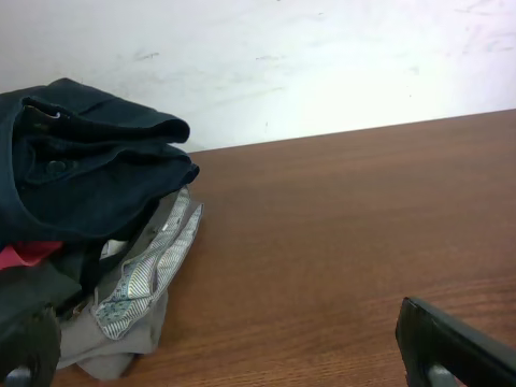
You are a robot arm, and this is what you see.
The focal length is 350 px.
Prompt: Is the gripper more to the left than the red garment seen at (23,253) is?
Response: no

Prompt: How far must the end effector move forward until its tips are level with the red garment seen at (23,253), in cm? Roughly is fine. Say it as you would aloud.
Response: fourteen centimetres

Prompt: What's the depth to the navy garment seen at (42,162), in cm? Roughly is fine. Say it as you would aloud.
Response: twenty-six centimetres

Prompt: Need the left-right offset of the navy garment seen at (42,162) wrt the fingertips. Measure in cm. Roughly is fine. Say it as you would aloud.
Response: fourteen centimetres to the left

